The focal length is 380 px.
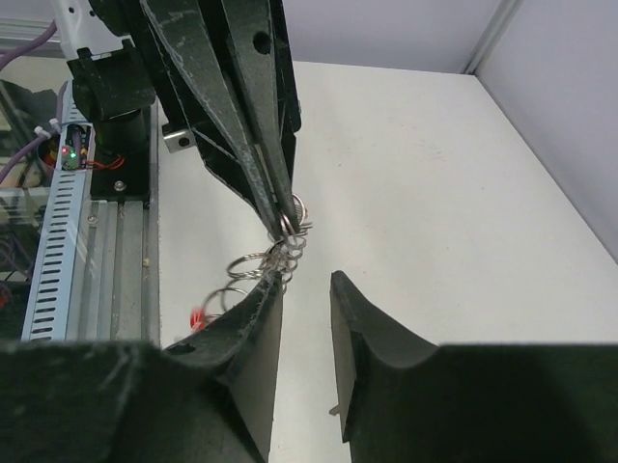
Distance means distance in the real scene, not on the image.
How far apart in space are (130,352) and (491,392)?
0.032m

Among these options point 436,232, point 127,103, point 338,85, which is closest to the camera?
point 127,103

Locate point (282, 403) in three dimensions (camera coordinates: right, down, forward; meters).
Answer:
(-0.028, 0.172, 0.380)

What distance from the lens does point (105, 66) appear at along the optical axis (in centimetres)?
40.1

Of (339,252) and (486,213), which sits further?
(486,213)

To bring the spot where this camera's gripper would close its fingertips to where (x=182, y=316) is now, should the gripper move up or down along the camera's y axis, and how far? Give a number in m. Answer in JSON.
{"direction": "down", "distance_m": 0.072}

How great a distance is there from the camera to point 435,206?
1.953ft

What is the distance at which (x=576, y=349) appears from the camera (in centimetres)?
3.5

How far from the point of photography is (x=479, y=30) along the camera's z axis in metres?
0.848

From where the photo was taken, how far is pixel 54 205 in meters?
0.455

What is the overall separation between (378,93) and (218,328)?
74.2 cm

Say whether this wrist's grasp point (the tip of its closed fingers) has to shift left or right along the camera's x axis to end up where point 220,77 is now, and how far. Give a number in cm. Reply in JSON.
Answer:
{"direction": "left", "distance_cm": 3.5}

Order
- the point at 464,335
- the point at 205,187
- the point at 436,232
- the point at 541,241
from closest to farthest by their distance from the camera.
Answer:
the point at 464,335, the point at 205,187, the point at 436,232, the point at 541,241

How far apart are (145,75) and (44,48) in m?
0.338

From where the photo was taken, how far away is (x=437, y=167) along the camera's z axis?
2.142 feet

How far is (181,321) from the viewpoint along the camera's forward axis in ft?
1.329

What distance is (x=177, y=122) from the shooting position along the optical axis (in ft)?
0.670

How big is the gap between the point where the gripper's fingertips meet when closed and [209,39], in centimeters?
10.5

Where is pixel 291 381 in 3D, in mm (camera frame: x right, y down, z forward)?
(-20, 155, 395)

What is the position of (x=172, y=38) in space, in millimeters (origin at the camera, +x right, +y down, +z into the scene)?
(-55, -78, 148)

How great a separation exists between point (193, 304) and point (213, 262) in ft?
0.189

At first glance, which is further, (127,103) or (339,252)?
(339,252)

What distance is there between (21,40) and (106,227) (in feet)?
1.372

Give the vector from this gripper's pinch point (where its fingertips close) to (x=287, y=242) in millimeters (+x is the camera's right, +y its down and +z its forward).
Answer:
(-9, -14, 16)

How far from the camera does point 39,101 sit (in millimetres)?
677

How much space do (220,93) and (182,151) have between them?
422mm

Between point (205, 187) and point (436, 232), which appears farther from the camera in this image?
point (436, 232)
